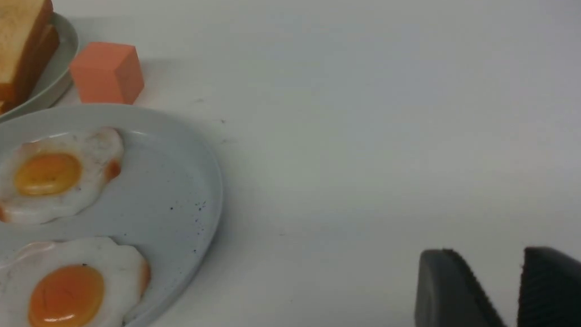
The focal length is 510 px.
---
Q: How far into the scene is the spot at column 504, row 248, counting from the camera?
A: 286 mm
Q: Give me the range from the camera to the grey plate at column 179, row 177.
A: 325 mm
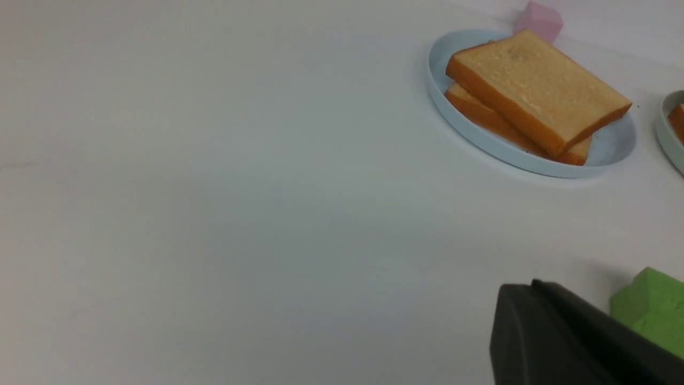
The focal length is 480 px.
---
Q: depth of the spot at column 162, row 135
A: 300 mm
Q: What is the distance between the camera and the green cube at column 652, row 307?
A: 257 mm
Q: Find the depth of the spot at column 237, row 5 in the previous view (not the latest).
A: 501 mm
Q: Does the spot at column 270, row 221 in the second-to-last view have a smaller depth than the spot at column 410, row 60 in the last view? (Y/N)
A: Y
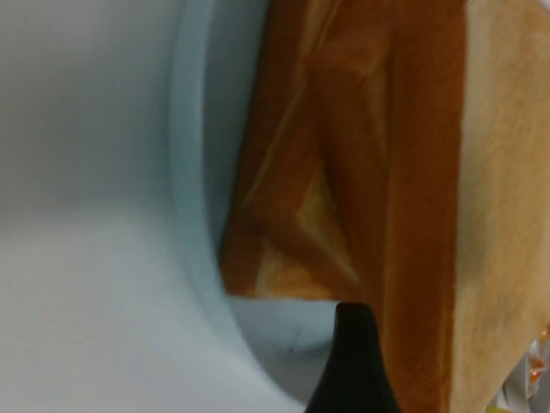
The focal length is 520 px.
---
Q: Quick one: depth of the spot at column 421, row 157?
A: 122 mm
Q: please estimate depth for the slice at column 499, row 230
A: 146 mm
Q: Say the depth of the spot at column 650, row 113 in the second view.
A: 484 mm
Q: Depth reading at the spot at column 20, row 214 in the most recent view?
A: 107 mm
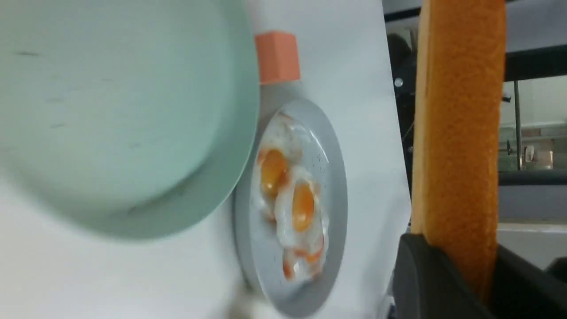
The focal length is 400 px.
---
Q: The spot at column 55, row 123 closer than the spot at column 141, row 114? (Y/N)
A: Y
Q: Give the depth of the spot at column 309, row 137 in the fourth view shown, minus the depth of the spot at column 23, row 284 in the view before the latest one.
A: 280 mm
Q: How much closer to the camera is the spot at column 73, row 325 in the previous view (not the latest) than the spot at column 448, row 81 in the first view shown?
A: 286 mm
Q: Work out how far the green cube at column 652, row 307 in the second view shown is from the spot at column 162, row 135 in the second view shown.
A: 296 mm
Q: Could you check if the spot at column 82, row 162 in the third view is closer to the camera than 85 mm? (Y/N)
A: N
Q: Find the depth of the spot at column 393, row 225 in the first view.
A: 298 mm
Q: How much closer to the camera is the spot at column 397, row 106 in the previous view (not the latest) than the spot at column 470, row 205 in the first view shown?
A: 185 mm
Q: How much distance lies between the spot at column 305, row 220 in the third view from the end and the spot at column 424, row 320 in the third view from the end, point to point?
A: 87 mm
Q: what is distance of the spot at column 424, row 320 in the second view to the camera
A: 256 mm
